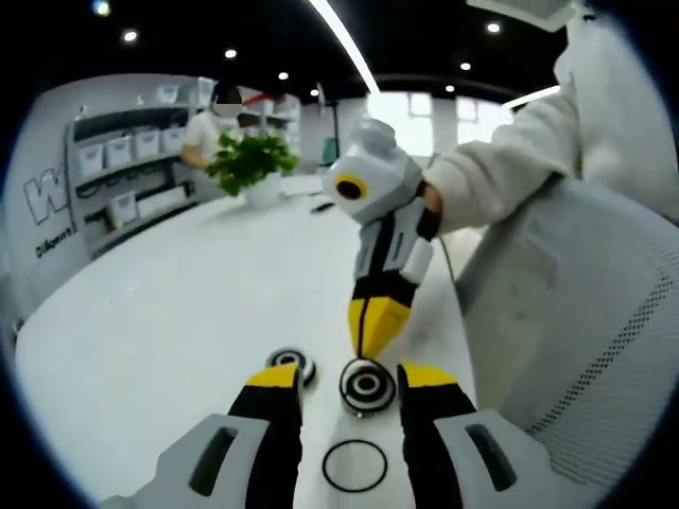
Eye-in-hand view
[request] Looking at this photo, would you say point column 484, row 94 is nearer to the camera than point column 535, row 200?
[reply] No
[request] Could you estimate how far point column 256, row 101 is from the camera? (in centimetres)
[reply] Around 294.4 centimeters
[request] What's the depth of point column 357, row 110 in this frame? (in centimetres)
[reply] Around 431.9 centimeters
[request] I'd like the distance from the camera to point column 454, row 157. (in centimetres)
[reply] Around 21.9 centimeters
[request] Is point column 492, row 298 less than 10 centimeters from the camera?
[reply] No
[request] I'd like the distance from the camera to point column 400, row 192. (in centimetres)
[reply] Around 17.5 centimeters
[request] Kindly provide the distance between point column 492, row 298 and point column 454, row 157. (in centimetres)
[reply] Around 17.9 centimeters
